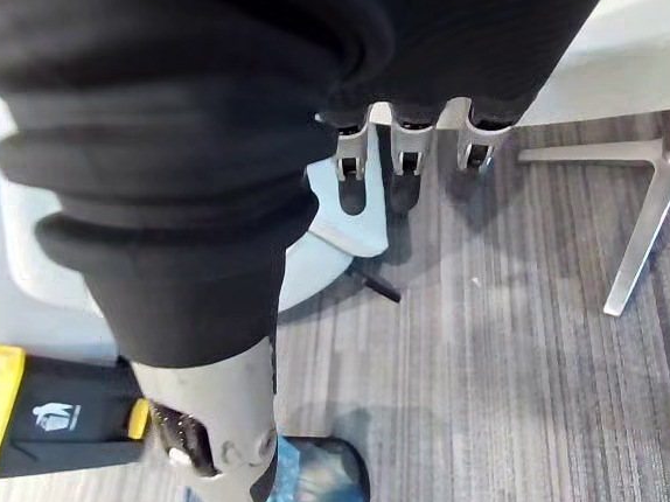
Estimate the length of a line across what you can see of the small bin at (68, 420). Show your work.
Real span ~ 31.5 cm
Edges: (68, 362), (68, 469)
Span in pixels = 469 - 362 = 107 px
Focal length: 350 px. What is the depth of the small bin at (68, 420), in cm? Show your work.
Distance = focal length * real span / span in pixels = 350 * 31.5 / 107 = 103.0 cm
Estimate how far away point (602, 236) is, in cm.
56.7
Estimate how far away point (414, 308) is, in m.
0.72
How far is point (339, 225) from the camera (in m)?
0.62
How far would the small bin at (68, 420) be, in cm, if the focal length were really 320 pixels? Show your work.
Distance = focal length * real span / span in pixels = 320 * 31.5 / 107 = 94.2 cm
